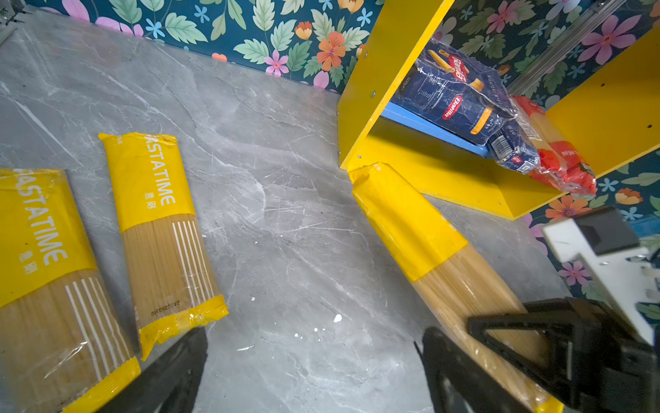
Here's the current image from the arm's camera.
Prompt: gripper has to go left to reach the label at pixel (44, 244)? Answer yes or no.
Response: yes

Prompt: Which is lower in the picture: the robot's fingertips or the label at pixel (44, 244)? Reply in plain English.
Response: The robot's fingertips are lower in the picture.

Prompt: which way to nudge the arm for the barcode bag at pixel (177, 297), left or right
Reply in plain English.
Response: The lateral correction needed for the barcode bag at pixel (177, 297) is to the left.

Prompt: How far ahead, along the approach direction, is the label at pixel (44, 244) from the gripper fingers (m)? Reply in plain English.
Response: Projected onto the approach axis, the distance from the fingertips to the label at pixel (44, 244) comes to 0.126 m.

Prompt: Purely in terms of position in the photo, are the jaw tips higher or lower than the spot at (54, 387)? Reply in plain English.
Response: In the photo, the jaw tips appear higher than the spot at (54, 387).

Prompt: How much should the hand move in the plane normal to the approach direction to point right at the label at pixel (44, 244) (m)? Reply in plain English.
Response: The in-plane displacement from the gripper axis to the label at pixel (44, 244) amounts to 0.261 m to the left and 0.041 m down.

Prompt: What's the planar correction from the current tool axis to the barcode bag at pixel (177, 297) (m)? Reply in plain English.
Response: To line the gripper up with the barcode bag at pixel (177, 297) in its own frame, it should move 0.144 m to the left and 0.099 m down.

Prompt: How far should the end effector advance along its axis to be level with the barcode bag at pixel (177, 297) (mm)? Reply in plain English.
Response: For the fingertips to be even with the barcode bag at pixel (177, 297), the arm must advance 118 mm.

